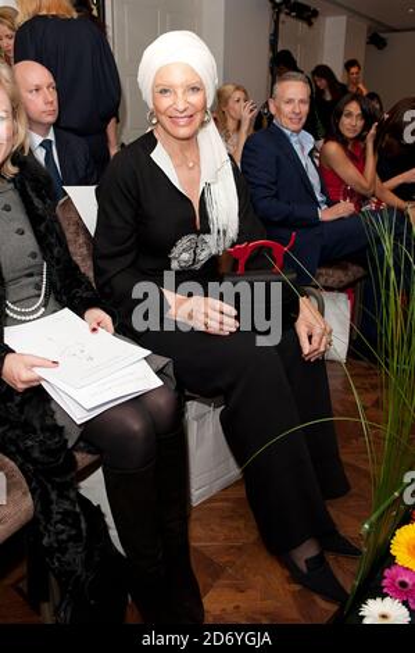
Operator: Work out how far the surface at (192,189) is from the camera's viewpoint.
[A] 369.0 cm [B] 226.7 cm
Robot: B
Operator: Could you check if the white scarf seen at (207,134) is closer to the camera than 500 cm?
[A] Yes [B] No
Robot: A
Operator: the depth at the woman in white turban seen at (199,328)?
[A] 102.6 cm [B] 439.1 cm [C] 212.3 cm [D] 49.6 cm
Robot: C
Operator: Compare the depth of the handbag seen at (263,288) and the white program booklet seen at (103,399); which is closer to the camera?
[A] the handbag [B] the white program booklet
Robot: B
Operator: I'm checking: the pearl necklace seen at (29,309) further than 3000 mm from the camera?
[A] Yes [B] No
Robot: B
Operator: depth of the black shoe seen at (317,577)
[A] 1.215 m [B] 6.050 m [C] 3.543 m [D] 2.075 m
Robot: D
